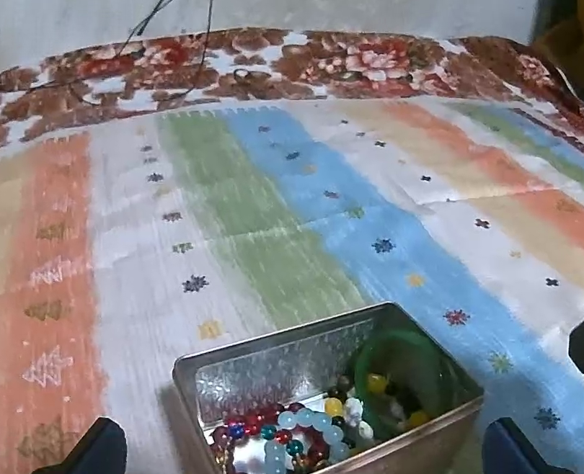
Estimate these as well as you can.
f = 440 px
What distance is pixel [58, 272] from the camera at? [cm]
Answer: 38.2 cm.
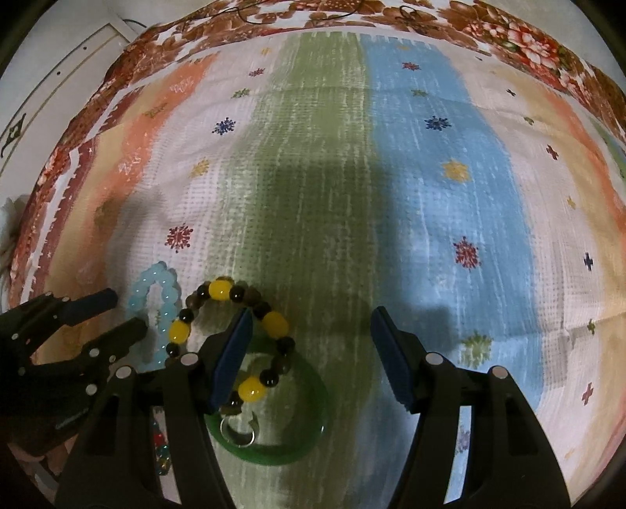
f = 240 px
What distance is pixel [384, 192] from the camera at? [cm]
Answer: 14.4 cm.
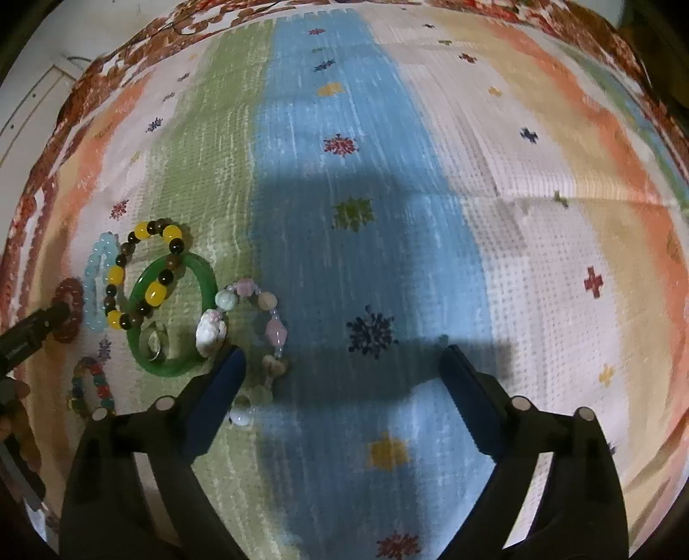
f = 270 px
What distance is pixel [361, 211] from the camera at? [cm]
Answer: 13.5 cm.
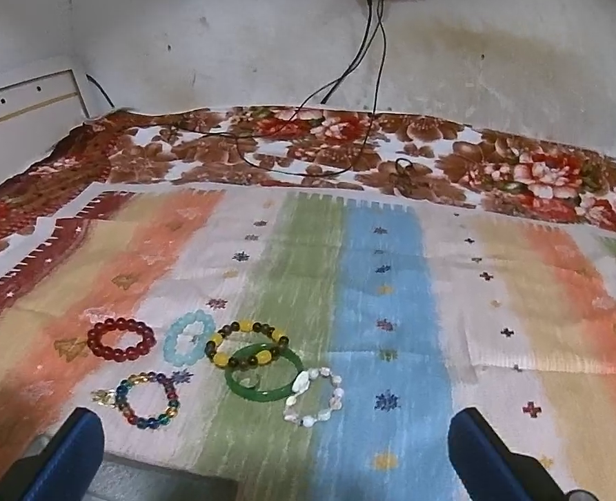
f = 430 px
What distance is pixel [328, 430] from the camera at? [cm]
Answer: 32.4 cm.
